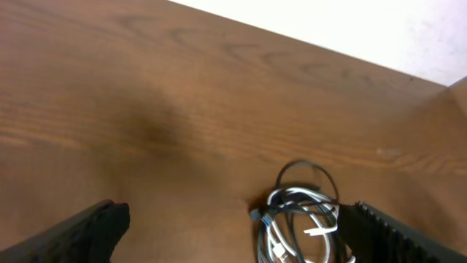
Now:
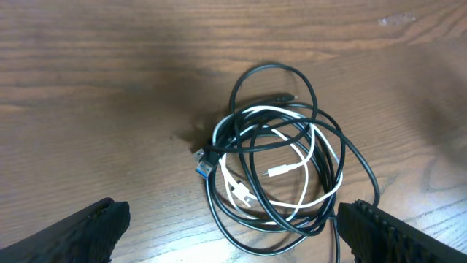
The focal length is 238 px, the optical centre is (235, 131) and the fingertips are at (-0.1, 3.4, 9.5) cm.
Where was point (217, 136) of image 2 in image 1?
[271, 201]
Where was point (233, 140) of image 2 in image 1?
[282, 206]
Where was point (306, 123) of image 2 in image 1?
[333, 205]
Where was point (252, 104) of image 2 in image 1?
[293, 186]
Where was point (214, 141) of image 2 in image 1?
[269, 204]
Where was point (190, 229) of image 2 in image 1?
out of view
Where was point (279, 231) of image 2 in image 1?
out of view
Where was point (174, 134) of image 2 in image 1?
[238, 196]
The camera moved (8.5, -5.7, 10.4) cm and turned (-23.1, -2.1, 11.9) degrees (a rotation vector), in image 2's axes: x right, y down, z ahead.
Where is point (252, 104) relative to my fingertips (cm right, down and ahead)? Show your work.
Match in image 1: (293, 186)
Lens distortion: small
With the camera's turn undone = (293, 186) rotated by (23.1, 2.1, -11.9) degrees = (302, 75)
Shift in x = 302 − 252 = 50 px
Pixels from centre = 302 − 235 = 67 px
Depth = (focal length × move right − pixels from centre × move ahead) / shift = (238 × 8.5 − 67 × 10.4) / 50 = (2023 − 696.8) / 50 = 1326.2 / 50 = 26.5 cm
Right of the camera = (x − centre x) × depth / focal length = (252 − 235) × 26.5 / 238 = 1.9 cm
Down from the camera = (y − centre y) × depth / focal length = (104 − 131) × 26.5 / 238 = -3.0 cm
Offset = (right, down, depth) − fingertips = (1.9, -3.0, 26.5) − (-0.1, 3.4, 9.5) = (2.0, -6.4, 17.0) cm
Between the fingers? no
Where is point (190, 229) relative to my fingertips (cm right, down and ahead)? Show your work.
Match in image 1: out of view, so can't triangulate
Depth by eye ≈ 23.6 cm
Right of the camera = (x − centre x) × depth / focal length = (190 − 235) × 23.6 / 238 = -4.5 cm
Down from the camera = (y − centre y) × depth / focal length = (229 − 131) × 23.6 / 238 = 9.7 cm
Offset = (right, down, depth) − fingertips = (-4.5, 9.7, 23.6) − (-0.1, 3.4, 9.5) = (-4.4, 6.3, 14.1) cm
Between the fingers? no
